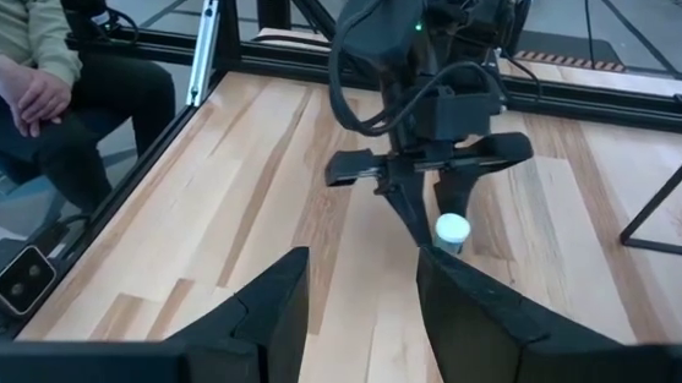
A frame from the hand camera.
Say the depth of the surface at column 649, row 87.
26.4 inches

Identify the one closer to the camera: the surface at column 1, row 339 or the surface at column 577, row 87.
the surface at column 1, row 339

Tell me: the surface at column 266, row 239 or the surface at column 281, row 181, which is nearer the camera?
the surface at column 266, row 239

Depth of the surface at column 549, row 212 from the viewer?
17.6 inches

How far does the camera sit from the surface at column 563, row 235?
16.6 inches

